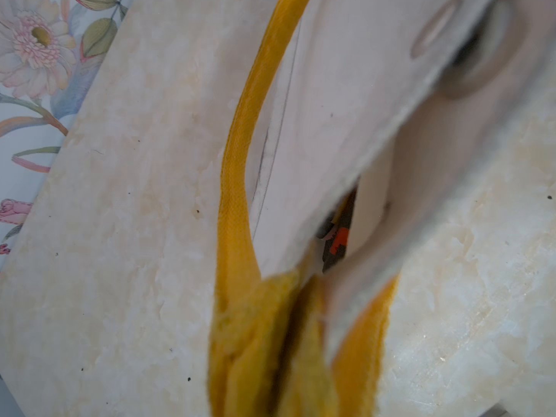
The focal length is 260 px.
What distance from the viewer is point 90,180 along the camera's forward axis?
384 millimetres

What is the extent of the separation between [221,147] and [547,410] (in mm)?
399

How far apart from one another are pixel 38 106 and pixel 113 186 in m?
0.157

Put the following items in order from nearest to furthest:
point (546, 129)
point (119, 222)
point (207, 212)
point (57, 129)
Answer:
1. point (546, 129)
2. point (207, 212)
3. point (119, 222)
4. point (57, 129)

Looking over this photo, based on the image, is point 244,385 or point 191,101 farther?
point 191,101

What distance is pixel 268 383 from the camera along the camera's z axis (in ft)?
0.208

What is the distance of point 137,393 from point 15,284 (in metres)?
0.294

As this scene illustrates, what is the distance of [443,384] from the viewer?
0.856 feet

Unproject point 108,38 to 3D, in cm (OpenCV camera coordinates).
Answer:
(-26.4, -24.8, 38.6)

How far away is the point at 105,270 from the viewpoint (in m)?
0.379

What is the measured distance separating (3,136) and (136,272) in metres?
0.263

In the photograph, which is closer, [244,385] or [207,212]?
[244,385]

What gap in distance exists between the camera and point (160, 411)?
35.6 cm

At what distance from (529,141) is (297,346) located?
29.6 cm

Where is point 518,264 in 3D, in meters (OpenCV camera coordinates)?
(0.218, 0.047, 0.242)

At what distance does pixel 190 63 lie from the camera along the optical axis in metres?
0.332

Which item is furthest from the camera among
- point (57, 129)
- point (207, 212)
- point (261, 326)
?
point (57, 129)

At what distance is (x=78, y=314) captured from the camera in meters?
0.397

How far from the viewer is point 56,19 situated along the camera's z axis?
0.322m

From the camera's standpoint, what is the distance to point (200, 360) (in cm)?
33.5

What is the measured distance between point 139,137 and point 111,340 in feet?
0.927

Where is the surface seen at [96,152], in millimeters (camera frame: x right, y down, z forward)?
(-275, -79, 380)

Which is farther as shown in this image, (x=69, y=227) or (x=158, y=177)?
(x=69, y=227)
